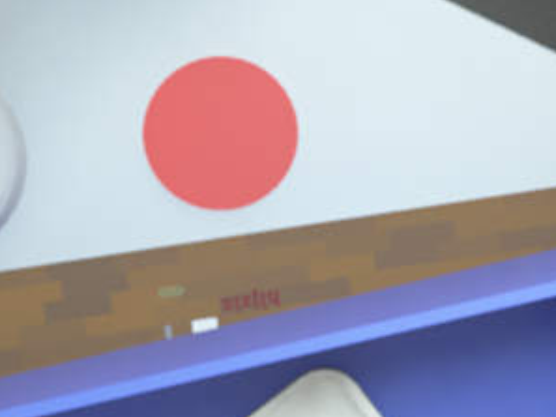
Q: From the camera's point of view, is the coaster at (219, 133) or the spot at (107, 389) farther away? Reply in plain English.
A: Between the coaster at (219, 133) and the spot at (107, 389), the one that lies farther from the camera is the coaster at (219, 133).
Q: Are the camera and the spot at (444, 328) separated by more than 130 cm? Write 1 for yes and 0 for no.
A: 0
Q: distance camera the spot at (478, 341)
Reply in plain English.
A: Along the camera's viewing axis, the spot at (478, 341) is 75 cm out.
